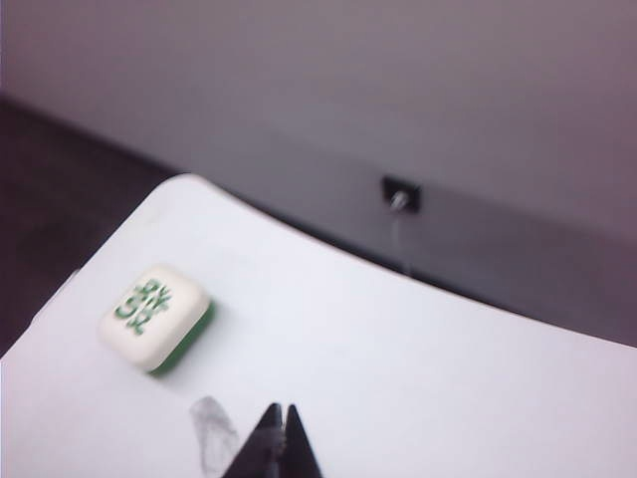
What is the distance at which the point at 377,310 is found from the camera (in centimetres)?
49.6

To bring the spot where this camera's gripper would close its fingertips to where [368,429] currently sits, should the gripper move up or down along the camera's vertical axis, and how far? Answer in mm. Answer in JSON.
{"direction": "down", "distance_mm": 144}

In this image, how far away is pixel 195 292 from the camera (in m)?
0.485

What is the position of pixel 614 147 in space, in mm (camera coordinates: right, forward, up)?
(402, 629, 124)

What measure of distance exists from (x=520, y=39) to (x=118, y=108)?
1.236 metres

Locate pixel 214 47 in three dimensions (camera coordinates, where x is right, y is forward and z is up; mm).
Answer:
(-223, 925, 387)

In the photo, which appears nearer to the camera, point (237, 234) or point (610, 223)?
point (237, 234)

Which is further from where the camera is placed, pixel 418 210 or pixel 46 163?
pixel 46 163

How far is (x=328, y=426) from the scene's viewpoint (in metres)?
0.437

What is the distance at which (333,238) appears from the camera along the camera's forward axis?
1326 millimetres

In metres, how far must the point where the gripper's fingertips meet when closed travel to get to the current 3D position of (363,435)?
0.365

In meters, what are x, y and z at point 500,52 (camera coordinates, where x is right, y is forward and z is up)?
(0.235, 0.609, 0.248)

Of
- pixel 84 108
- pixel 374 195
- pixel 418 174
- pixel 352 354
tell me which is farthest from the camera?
pixel 84 108

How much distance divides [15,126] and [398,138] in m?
1.933

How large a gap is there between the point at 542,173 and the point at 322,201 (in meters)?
0.584

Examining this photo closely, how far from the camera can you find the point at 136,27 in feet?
3.333

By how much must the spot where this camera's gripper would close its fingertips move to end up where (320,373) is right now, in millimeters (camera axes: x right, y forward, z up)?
(6, 372, -104)

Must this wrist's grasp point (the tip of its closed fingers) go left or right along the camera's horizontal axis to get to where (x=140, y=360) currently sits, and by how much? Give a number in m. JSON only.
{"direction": "left", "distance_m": 0.174}

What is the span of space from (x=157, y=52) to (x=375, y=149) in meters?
0.568

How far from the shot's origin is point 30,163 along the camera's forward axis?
184.7cm

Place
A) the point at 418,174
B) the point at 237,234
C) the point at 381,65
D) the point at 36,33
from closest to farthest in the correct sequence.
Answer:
the point at 237,234
the point at 381,65
the point at 418,174
the point at 36,33

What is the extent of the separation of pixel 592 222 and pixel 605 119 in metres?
0.215

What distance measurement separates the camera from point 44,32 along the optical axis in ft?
4.163

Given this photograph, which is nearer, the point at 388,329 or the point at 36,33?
the point at 388,329

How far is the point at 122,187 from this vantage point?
1666mm

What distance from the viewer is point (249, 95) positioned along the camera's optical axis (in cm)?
99.1

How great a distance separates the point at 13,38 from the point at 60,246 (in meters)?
0.679
